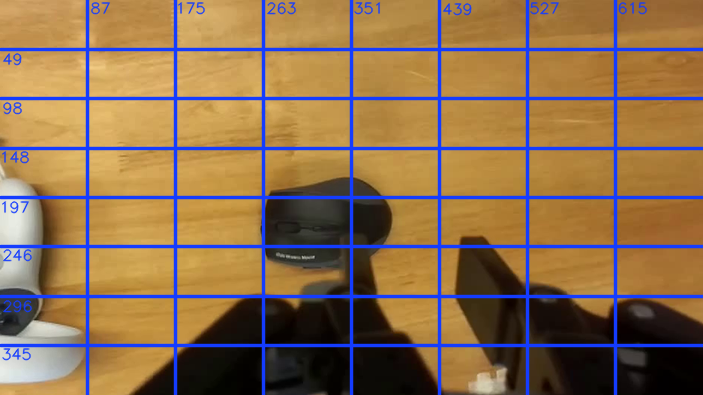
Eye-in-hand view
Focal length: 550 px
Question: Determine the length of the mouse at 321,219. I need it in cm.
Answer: approximately 10.0 centimeters

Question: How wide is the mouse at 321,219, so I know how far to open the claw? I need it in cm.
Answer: approximately 6.6 centimeters

